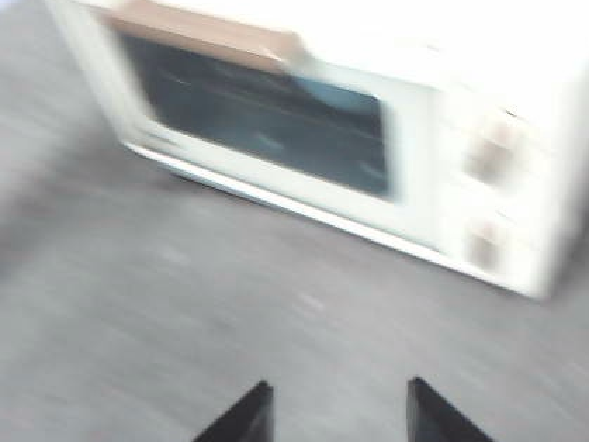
Q1. Compare the depth of point column 35, row 432 and point column 426, row 151; which is closer to the camera?
a. point column 426, row 151
b. point column 35, row 432
A1. a. point column 426, row 151

Q2. I'm trying to tell which is farther from the camera, point column 193, row 76 or the oven at column 356, row 125.
a. the oven at column 356, row 125
b. point column 193, row 76
A2. b. point column 193, row 76

Q3. Is point column 562, row 103 nearer to the camera than point column 281, row 83, or the other way round?
a. point column 281, row 83
b. point column 562, row 103
A3. b. point column 562, row 103

